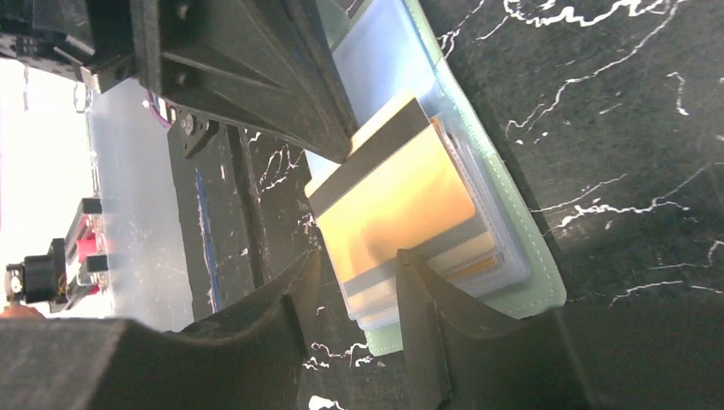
camera to the surface at 334,260 distance pls 18.2cm.
camera to the surface at 574,74 distance pls 12.4cm.
camera to the surface at 594,26 distance pls 12.0cm.
camera to the surface at 698,55 distance pls 10.2cm.
camera to the surface at 471,198 distance pls 13.0cm.
camera to the surface at 259,79 distance pls 14.2cm.
depth from camera for the surface at 691,167 10.4cm.
